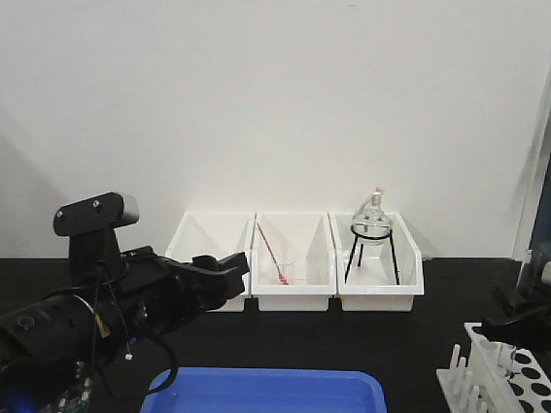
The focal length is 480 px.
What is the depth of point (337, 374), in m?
0.71
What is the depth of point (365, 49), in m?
0.91
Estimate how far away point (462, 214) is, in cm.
105.2
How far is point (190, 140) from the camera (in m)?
0.98
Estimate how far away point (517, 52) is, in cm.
91.5
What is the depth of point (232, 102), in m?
0.95
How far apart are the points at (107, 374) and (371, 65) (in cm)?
78.5
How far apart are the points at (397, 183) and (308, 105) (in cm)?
25.0
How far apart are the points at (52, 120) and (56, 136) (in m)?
0.03
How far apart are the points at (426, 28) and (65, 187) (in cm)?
80.1
